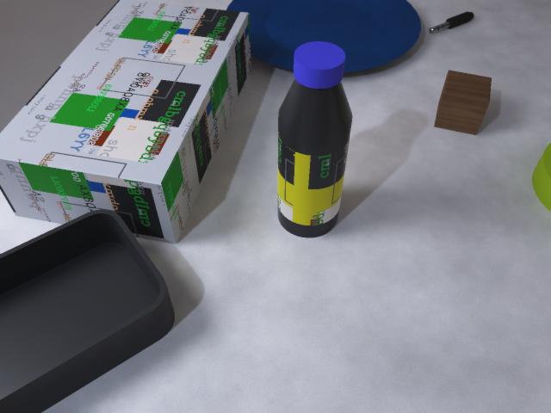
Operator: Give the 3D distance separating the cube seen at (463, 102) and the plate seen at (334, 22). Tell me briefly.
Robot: Around 217 mm, point to point.
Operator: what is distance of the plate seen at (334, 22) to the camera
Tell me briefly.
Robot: 593 mm from the camera.
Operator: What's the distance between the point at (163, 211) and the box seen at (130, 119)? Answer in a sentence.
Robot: My estimate is 78 mm.
